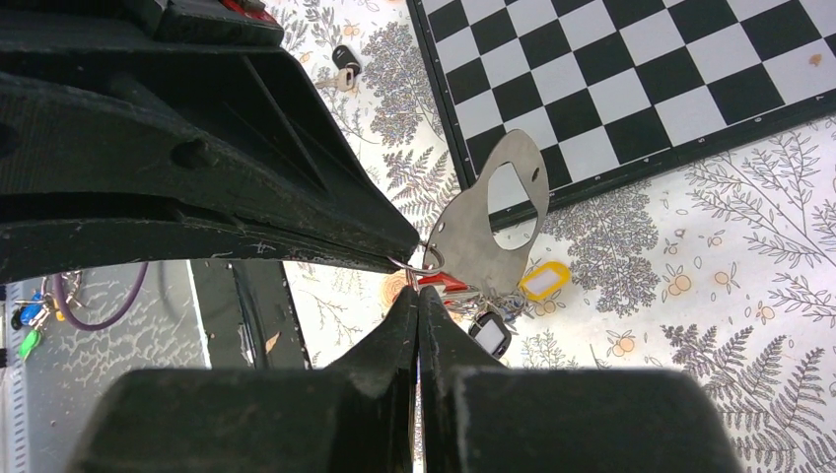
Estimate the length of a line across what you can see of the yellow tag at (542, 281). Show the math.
Real size: about 3.9 cm
Edge pixels: (525, 294), (565, 265)
Size in pixels = sqrt((565 - 525)^2 + (294 - 265)^2) = 49 px
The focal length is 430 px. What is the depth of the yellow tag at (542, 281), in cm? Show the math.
Distance from the camera = focal length * real size / size in pixels = 430 * 3.9 / 49 = 34.2 cm
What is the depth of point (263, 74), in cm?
13.5
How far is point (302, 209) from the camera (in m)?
0.116
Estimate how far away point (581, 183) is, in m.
0.327
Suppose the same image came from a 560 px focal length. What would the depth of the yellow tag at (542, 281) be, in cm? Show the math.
Distance from the camera = focal length * real size / size in pixels = 560 * 3.9 / 49 = 44.6 cm
